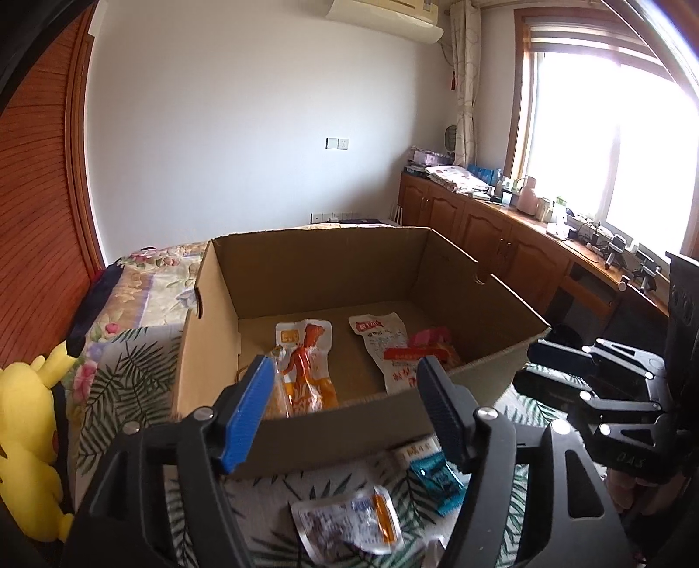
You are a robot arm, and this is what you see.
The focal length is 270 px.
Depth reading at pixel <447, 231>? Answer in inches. Approximately 67.7 in.
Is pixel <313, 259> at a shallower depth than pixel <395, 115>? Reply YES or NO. YES
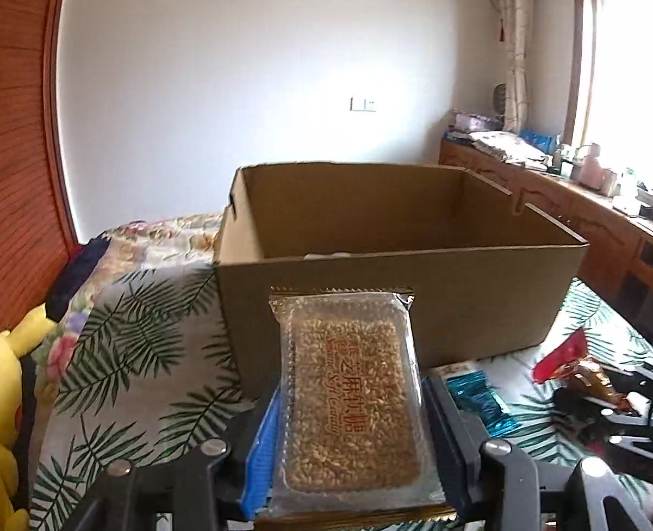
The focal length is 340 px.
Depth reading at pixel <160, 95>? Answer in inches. Approximately 62.4 in.
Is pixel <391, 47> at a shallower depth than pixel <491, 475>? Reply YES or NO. NO
